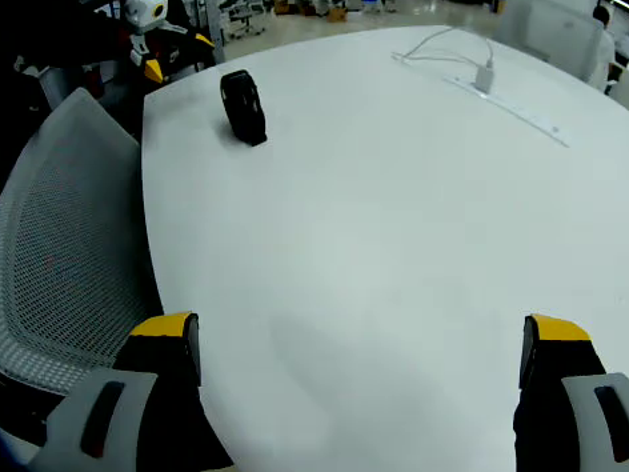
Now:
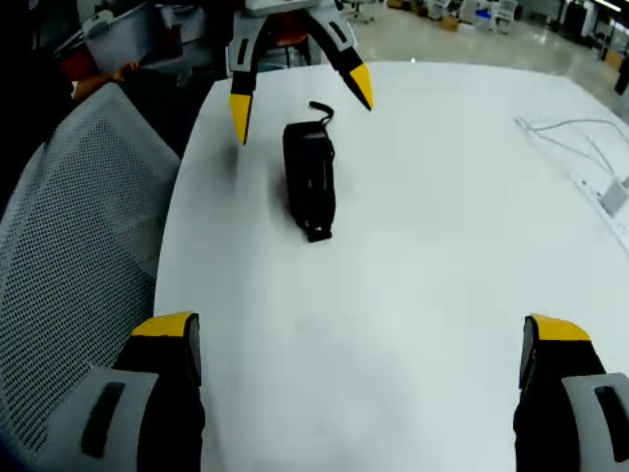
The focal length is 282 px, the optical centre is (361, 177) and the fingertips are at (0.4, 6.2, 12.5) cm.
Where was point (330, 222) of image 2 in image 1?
[263, 131]
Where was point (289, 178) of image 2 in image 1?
[230, 109]
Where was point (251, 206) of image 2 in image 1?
[204, 142]
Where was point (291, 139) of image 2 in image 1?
[225, 84]
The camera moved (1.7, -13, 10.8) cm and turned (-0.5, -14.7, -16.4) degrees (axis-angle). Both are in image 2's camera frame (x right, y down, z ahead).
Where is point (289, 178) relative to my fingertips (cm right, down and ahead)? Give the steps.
Same point in image 1: (230, 109)
Lens distortion: too large to triangulate
Estimated depth ~ 26.4 cm
Right of the camera = (x - centre x) * depth / focal length = (289 - 361) * 26.4 / 282 = -6.7 cm
Down from the camera = (y - centre y) * depth / focal length = (178 - 177) * 26.4 / 282 = 0.1 cm
From the fingertips = (right, down, depth) - fingertips = (-6.7, 0.1, 26.4) - (0.4, 6.2, 12.5) = (-7.1, -6.1, 13.9) cm
Would closing now pinch that exact spot? no
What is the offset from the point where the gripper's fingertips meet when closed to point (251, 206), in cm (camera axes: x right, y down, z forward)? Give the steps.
Same point in image 1: (204, 142)
Lens distortion: too large to triangulate
Estimated depth ~ 29.1 cm
Right of the camera ~ -12.0 cm
Down from the camera ~ 3.1 cm
From the fingertips = (right, down, depth) - fingertips = (-12.0, 3.1, 29.1) - (0.4, 6.2, 12.5) = (-12.4, -3.1, 16.6) cm
Would closing now pinch that exact spot? no
